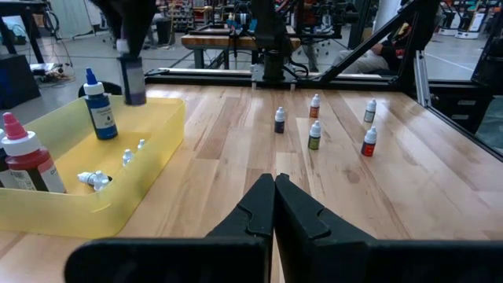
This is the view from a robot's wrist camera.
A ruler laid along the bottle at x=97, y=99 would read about 12.1 centimeters.
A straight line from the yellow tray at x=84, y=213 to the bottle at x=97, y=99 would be 23.9 centimeters long.
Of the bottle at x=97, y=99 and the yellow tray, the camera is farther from the bottle.
